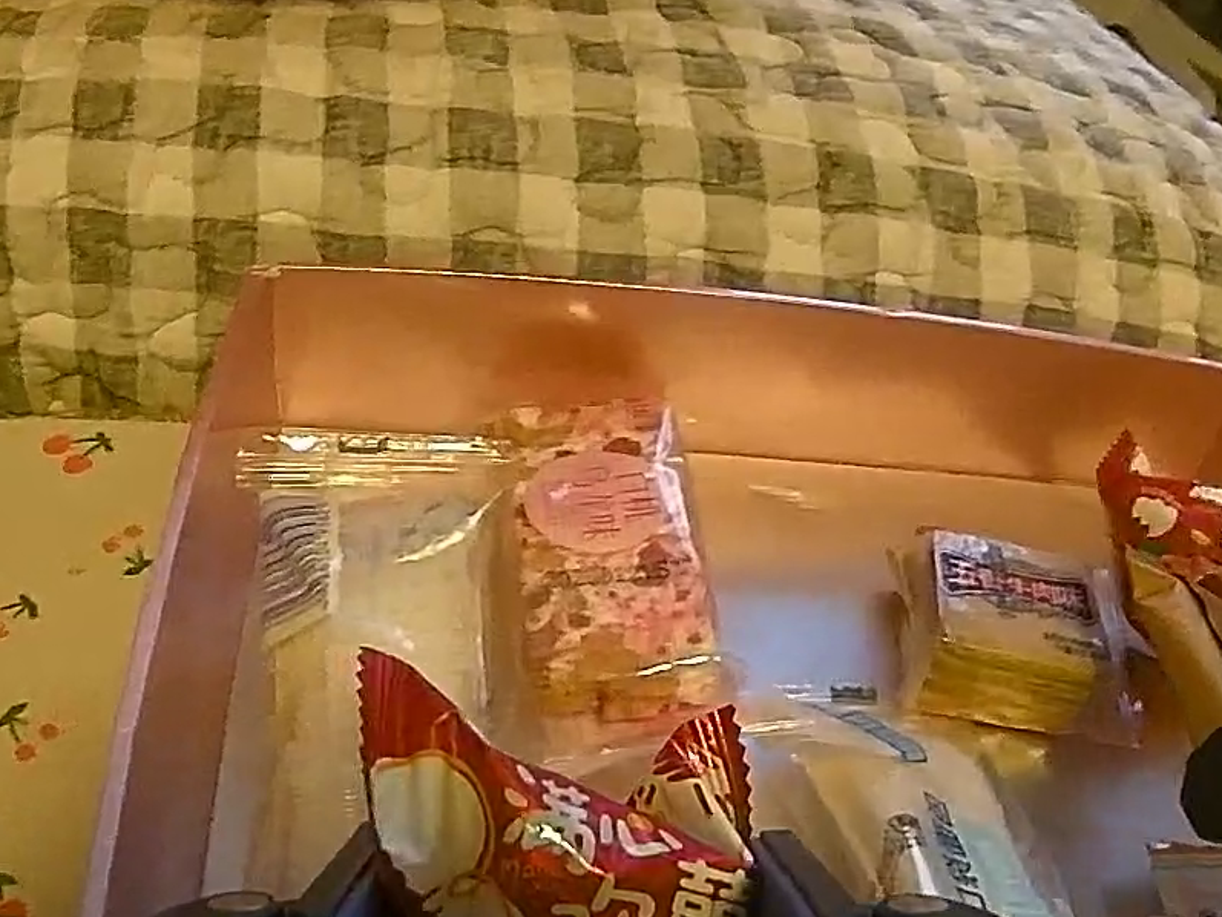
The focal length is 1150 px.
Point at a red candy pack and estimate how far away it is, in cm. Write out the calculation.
Position in the image: (555, 902)
Opposite edges: (381, 842), (751, 871)
Size in the image = sqrt((751 - 381)^2 + (871 - 842)^2) = 371 px
Real size: about 4.2 cm
Distance from the camera = focal length * real size / size in the image = 1150 * 4.2 / 371 = 13.0 cm
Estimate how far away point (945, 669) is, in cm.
19.0
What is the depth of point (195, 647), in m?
0.160
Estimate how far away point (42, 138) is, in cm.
20.7
